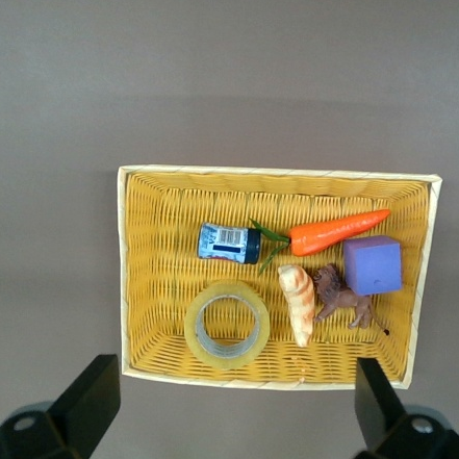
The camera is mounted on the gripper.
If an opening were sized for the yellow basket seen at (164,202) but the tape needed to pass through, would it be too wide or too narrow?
too wide
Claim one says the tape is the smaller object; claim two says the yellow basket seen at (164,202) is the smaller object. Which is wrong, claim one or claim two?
claim two
